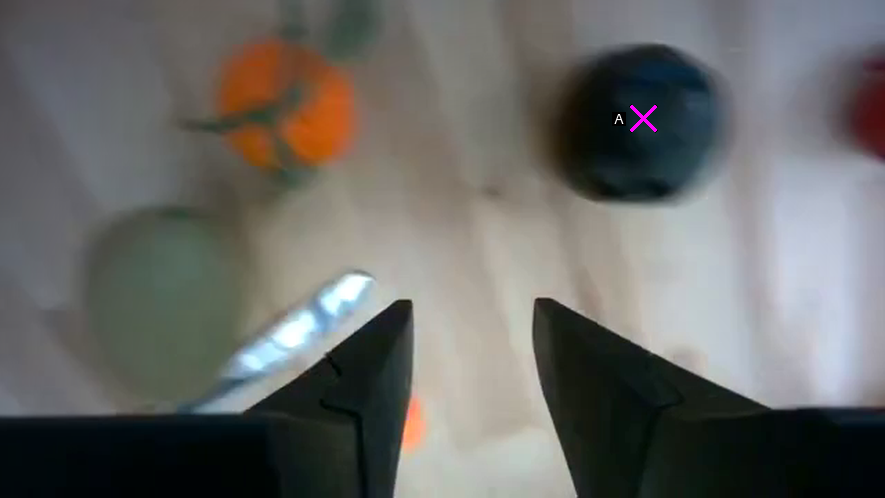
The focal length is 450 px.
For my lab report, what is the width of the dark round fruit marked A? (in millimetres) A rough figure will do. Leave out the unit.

55

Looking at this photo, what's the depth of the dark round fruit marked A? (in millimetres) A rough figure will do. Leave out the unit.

139

